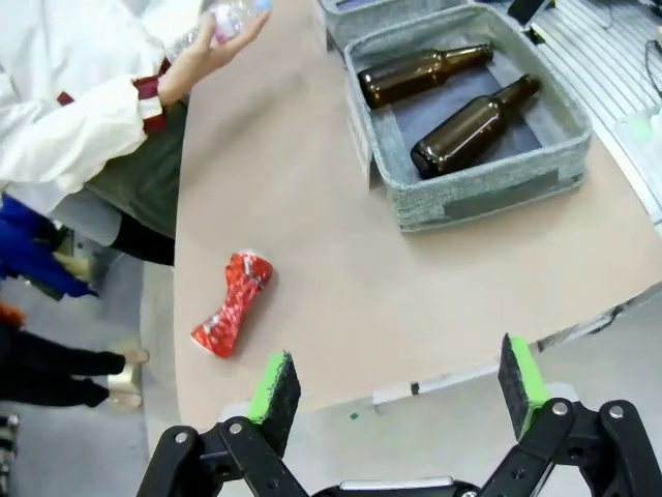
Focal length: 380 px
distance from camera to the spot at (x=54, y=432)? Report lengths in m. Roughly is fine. 1.6 m.
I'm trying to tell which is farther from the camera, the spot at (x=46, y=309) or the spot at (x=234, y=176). The spot at (x=46, y=309).
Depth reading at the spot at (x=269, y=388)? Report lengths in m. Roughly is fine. 0.1 m.
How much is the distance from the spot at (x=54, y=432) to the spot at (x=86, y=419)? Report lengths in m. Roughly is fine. 0.4 m.
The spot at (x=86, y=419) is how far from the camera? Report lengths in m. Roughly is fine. 1.5 m.
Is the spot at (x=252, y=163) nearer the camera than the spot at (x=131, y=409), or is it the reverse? The spot at (x=252, y=163).
